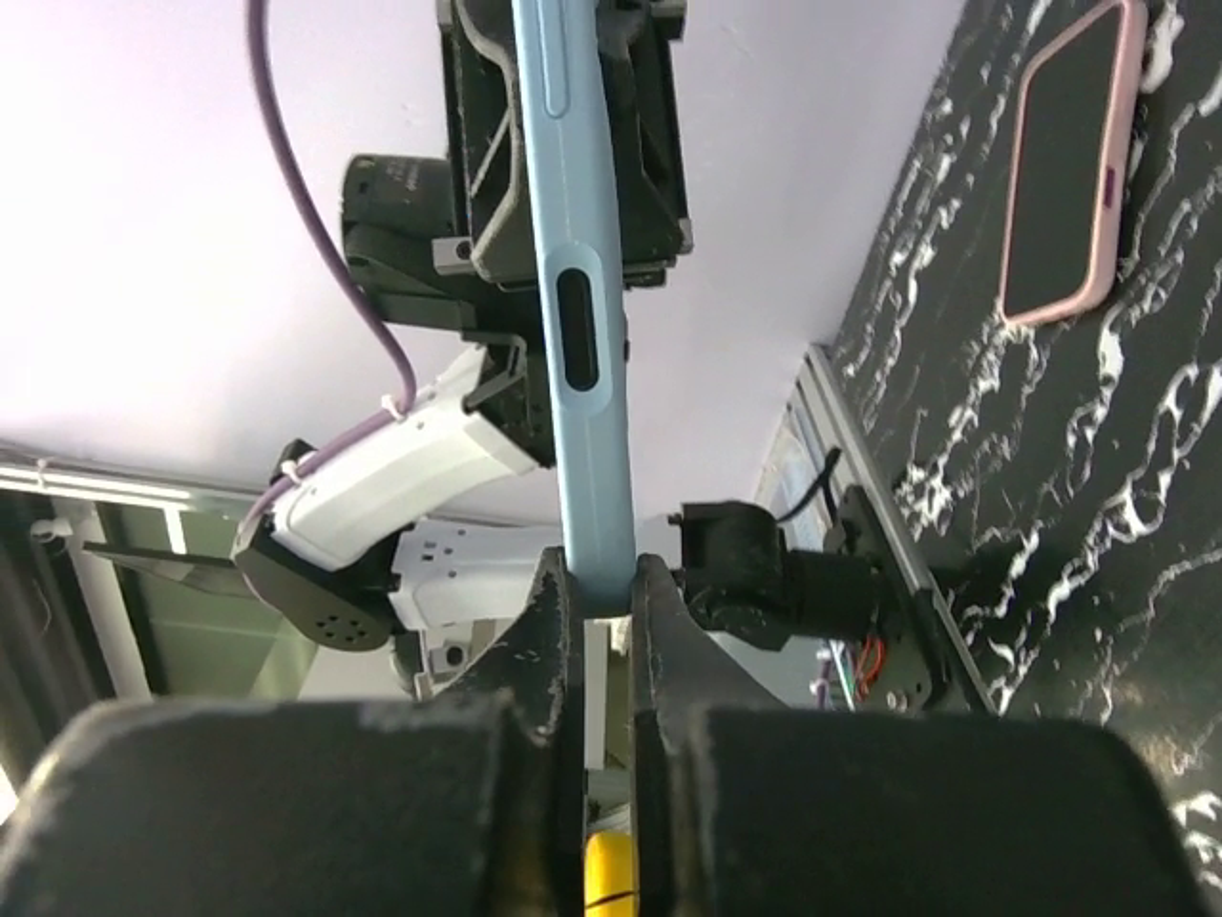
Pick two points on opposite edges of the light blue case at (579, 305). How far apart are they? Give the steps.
Real size ≈ 1.2 cm
Edge pixels: (545, 309), (621, 302)
Size in the image = sqrt((621 - 545)^2 + (309 - 302)^2) = 76 px
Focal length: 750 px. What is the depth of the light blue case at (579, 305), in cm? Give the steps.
Distance = focal length * real size / size in the image = 750 * 1.2 / 76 = 11.8 cm
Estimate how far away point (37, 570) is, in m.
2.691
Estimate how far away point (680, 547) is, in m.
0.514
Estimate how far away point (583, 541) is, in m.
0.130
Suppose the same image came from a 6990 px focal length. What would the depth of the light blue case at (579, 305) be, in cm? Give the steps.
Distance = focal length * real size / size in the image = 6990 * 1.2 / 76 = 110.4 cm
